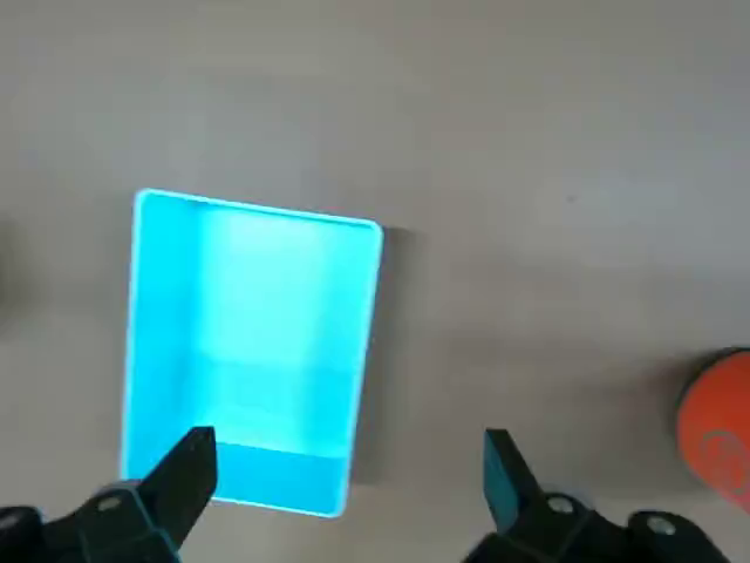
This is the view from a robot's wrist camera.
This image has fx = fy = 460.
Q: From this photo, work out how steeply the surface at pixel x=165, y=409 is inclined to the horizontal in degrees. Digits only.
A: 84
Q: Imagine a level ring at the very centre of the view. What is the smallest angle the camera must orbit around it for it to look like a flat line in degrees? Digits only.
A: 81
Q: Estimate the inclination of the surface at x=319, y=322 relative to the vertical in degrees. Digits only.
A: 89
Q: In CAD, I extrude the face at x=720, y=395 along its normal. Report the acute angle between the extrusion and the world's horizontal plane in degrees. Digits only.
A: 2
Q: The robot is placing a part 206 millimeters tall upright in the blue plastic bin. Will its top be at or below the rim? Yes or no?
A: No
